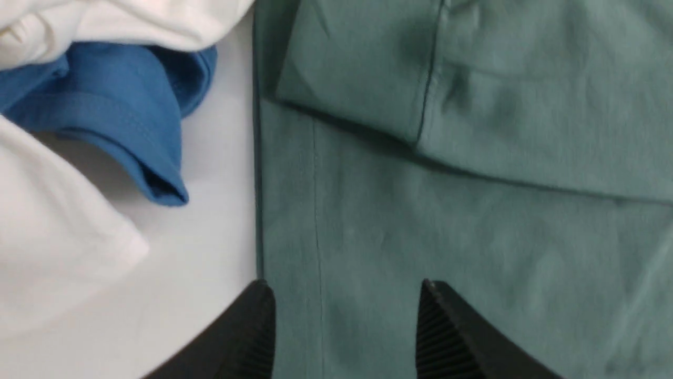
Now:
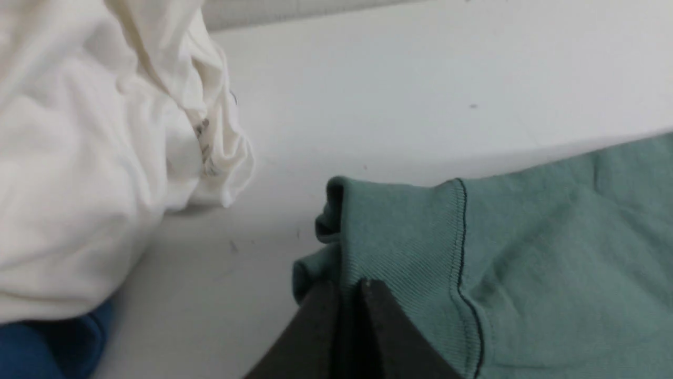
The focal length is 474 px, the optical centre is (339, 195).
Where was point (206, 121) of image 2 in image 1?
out of view
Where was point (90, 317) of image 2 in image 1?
[199, 55]
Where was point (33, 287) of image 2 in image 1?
[156, 15]
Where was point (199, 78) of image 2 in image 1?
out of view
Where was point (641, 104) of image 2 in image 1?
out of view
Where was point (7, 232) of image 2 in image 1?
out of view
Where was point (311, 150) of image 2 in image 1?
out of view
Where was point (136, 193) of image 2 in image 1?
out of view
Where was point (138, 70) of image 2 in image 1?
out of view
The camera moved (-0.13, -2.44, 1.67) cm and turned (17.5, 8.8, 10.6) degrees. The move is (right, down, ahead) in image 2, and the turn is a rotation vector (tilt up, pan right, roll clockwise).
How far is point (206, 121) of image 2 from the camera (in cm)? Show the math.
Same point in image 1: out of view, so can't triangulate
Depth by eye ≈ 18.7 cm
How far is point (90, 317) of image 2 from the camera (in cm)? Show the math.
Same point in image 1: (199, 55)
Lens distortion: small
With the camera's turn undone = (199, 55) rotated by (-17.5, -8.8, -10.6) degrees = (111, 235)
Shift in y = 235 - 317 = -82 px
Pixels from centre = 235 - 195 = 40 px
Depth = (focal length × move down - pixels from centre × move ahead) / shift = (474 × (-2.44) - 40 × 1.67) / (-82) = (-1156.56 - 66.8) / (-82) = -1223.36 / (-82) = 14.9 cm
